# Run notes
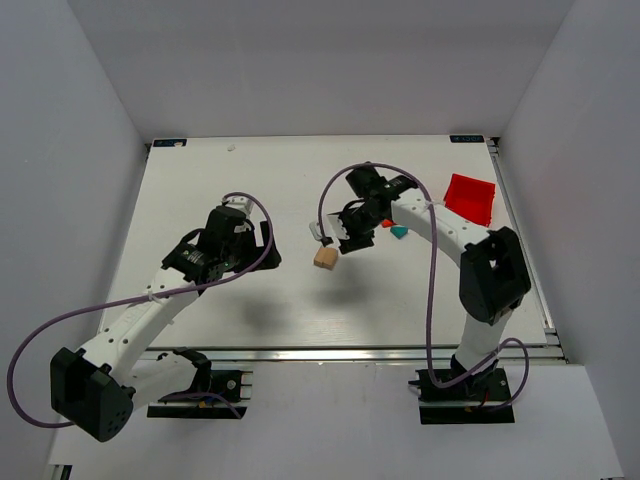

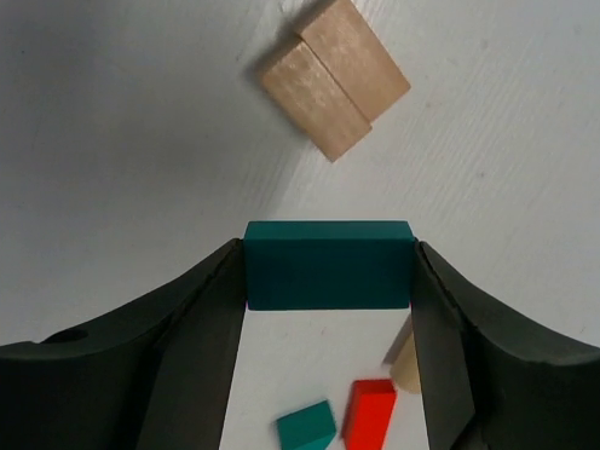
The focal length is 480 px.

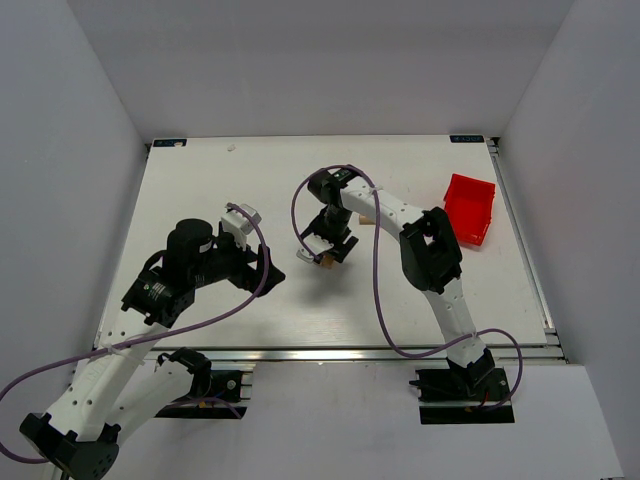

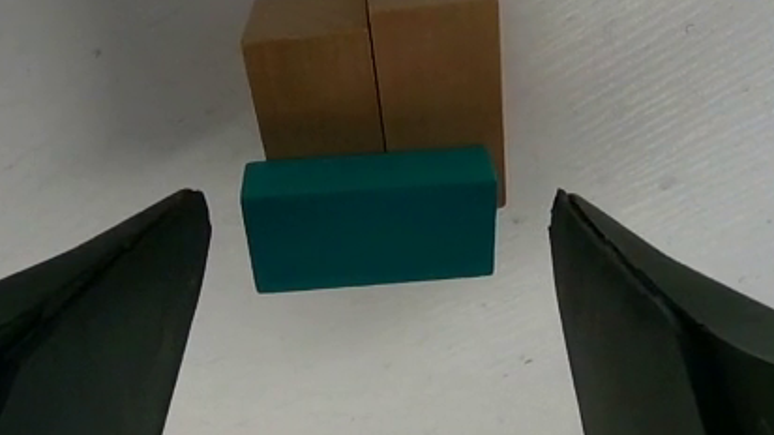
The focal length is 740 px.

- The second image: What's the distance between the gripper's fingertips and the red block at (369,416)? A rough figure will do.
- About 0.19 metres
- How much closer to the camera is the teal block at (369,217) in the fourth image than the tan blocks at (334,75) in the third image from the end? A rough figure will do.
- 0.05 metres
